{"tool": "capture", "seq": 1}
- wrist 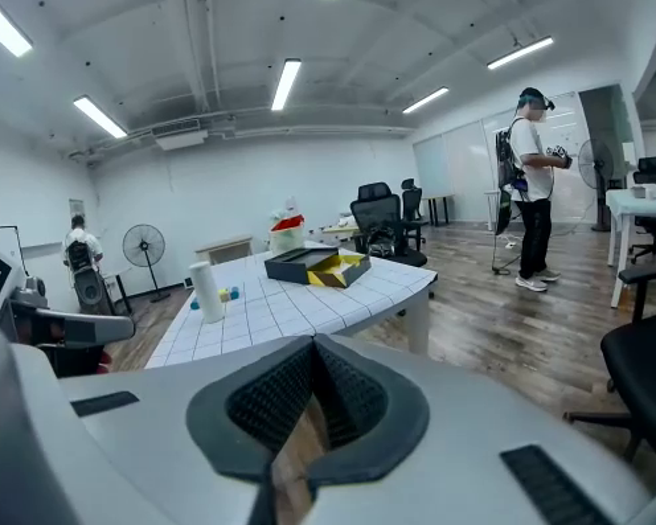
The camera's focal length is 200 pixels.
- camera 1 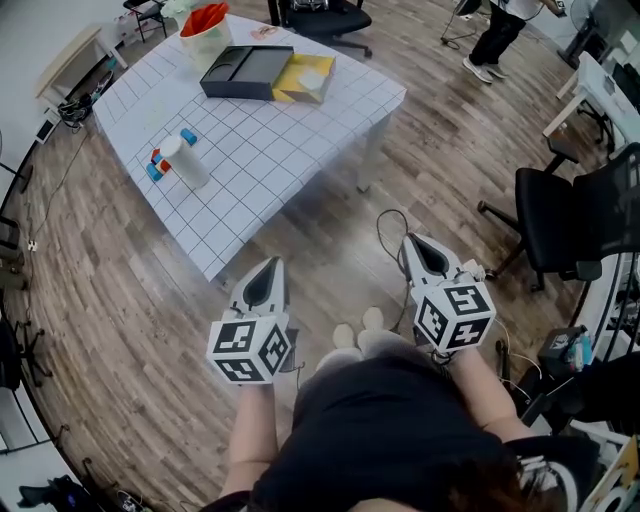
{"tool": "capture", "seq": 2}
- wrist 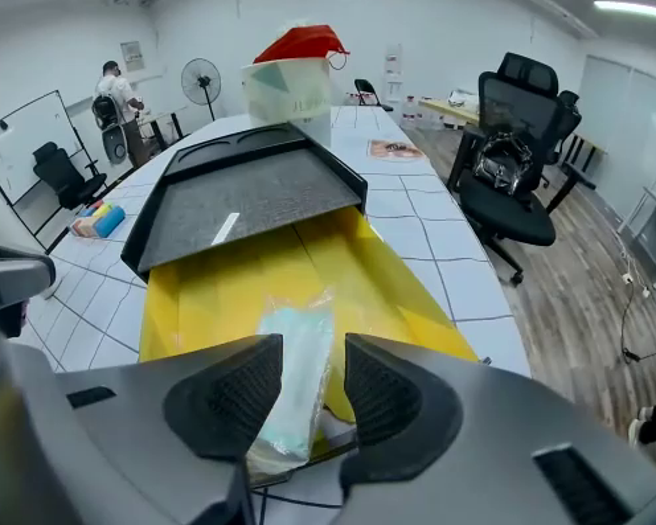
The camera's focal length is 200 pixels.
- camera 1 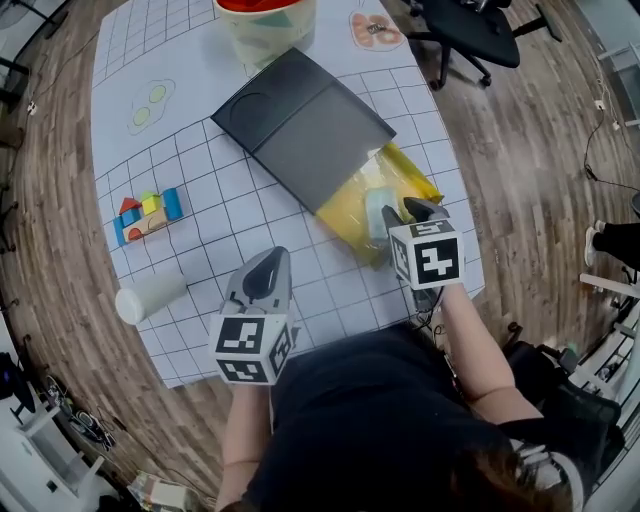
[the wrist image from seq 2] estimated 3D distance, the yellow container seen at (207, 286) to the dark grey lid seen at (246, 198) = 0.1 m
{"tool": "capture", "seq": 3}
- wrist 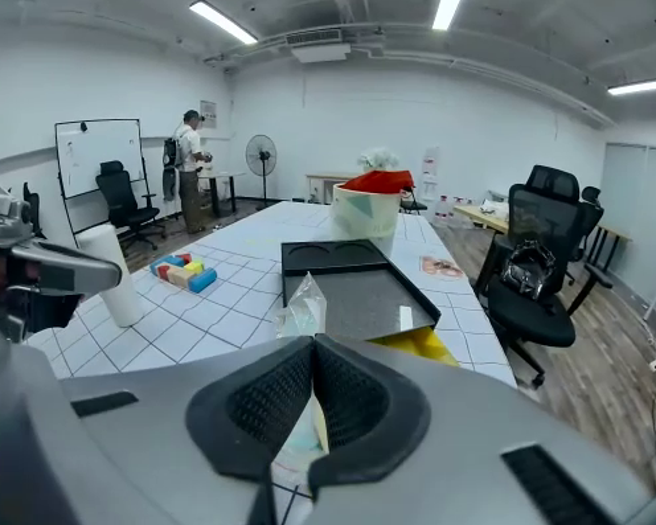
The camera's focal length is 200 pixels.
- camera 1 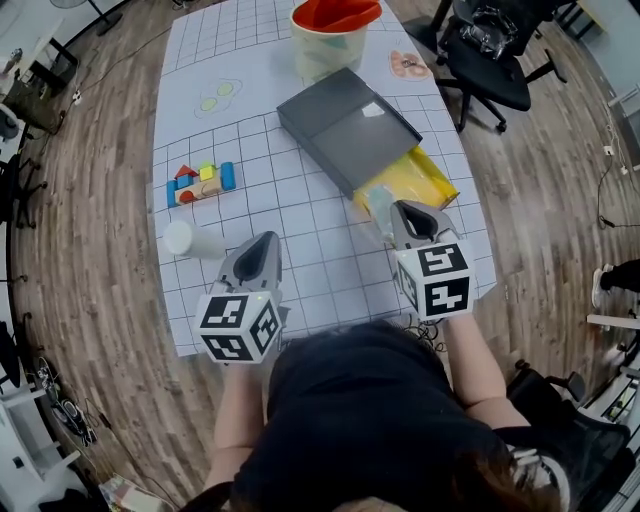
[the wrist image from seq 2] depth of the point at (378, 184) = 0.3 m
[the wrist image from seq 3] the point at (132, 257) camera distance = 1.8 m
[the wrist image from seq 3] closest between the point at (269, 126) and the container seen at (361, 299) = the container seen at (361, 299)
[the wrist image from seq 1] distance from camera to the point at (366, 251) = 1.9 m
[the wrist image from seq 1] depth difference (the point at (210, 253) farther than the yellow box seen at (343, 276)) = 3.0 m
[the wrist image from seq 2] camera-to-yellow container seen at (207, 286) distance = 0.2 m
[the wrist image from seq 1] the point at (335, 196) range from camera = 4.5 m
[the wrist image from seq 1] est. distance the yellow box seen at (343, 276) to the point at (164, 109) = 4.4 m
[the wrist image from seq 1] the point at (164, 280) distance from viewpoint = 3.4 m
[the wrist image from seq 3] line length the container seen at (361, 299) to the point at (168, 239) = 2.9 m
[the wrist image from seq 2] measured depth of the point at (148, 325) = 0.1 m
